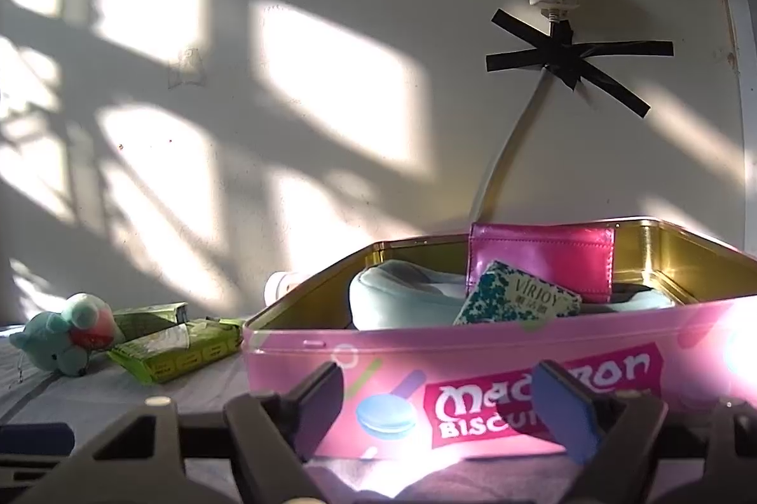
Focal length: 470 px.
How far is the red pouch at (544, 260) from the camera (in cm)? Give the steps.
Real size ≈ 9.6 cm
Edge pixels: (468, 256), (612, 264)
Size in pixels = sqrt((612 - 468)^2 + (264 - 256)^2) = 144 px
Distance = focal length * real size / size in pixels = 470 * 9.6 / 144 = 31.3 cm
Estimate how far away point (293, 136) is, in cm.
49.0
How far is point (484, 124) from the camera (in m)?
0.499
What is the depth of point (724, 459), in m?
0.062
